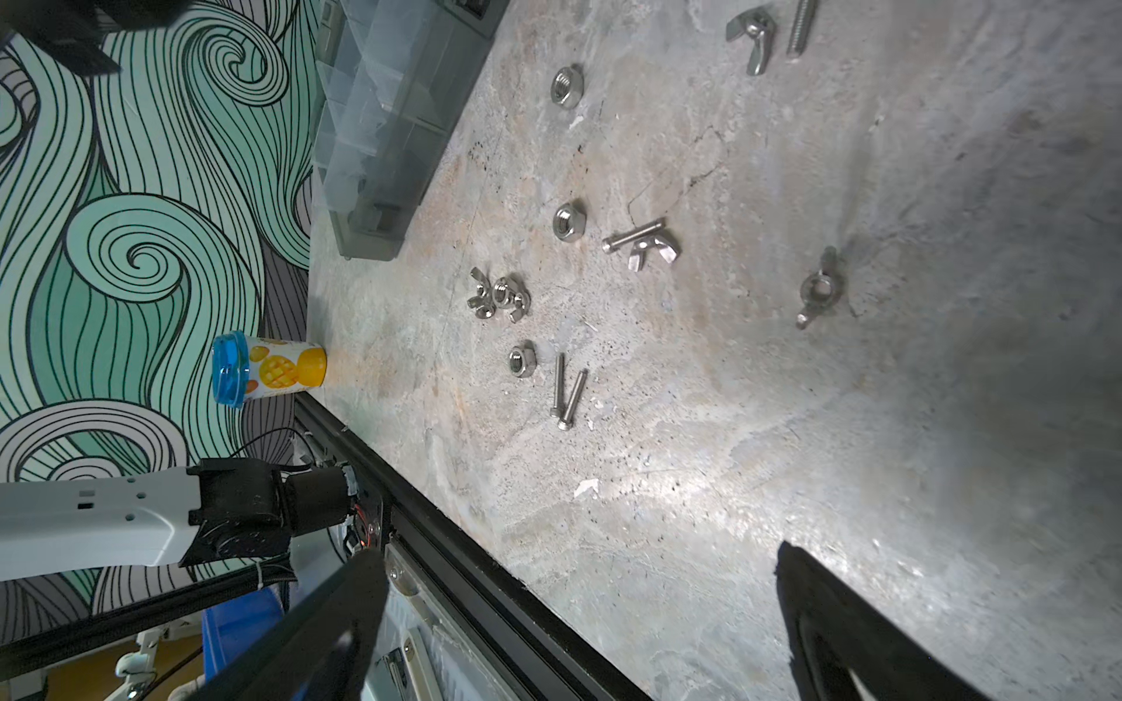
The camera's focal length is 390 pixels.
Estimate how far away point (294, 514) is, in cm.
41.8
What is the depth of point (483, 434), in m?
0.30
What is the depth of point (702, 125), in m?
0.18
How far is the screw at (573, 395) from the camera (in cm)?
21.9
